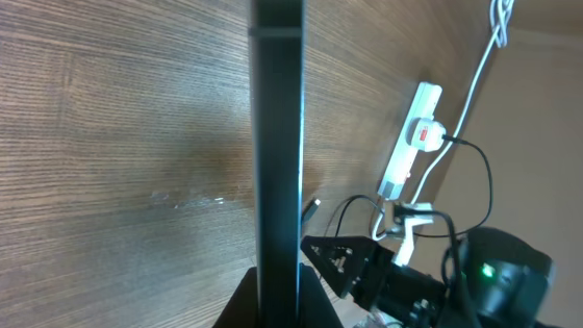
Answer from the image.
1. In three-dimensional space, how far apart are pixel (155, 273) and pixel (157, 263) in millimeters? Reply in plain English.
roughly 9 mm
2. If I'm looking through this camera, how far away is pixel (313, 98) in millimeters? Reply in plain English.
It's about 361 mm away.
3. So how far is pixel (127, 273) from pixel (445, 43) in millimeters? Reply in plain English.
Straight line: 579 mm.
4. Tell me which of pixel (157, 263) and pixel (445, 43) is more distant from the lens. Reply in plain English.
It's pixel (445, 43).
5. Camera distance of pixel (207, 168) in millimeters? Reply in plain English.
I'd say 286 mm.
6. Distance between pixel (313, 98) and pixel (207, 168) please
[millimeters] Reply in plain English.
Approximately 141 mm.
